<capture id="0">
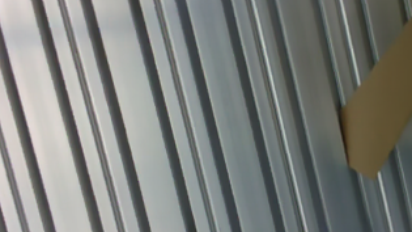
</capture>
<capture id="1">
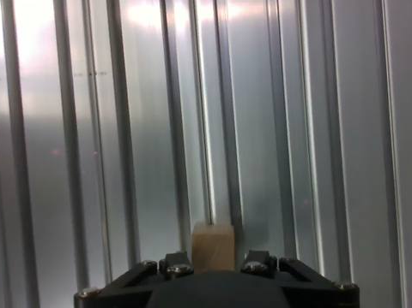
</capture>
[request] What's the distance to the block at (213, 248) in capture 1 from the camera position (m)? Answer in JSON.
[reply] {"answer_m": 0.270}
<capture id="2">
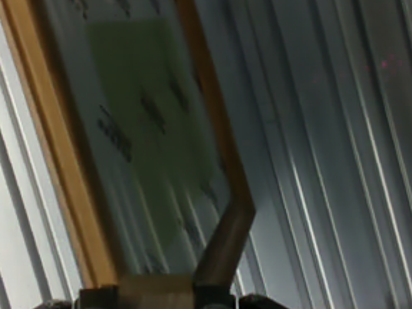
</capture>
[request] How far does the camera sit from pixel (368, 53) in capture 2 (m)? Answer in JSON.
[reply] {"answer_m": 0.623}
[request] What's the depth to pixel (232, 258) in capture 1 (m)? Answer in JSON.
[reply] {"answer_m": 0.264}
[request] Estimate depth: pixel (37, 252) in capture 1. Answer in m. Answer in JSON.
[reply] {"answer_m": 0.306}
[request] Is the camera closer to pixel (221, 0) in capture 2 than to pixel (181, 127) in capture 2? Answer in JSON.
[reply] {"answer": false}
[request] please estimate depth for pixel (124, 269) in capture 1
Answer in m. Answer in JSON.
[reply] {"answer_m": 0.301}
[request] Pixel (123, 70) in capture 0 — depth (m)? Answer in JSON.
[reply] {"answer_m": 0.542}
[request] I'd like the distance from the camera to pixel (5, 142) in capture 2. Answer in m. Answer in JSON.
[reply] {"answer_m": 0.593}
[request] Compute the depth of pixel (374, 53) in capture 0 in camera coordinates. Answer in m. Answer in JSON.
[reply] {"answer_m": 0.530}
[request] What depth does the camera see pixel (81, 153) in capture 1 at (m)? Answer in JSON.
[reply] {"answer_m": 0.301}
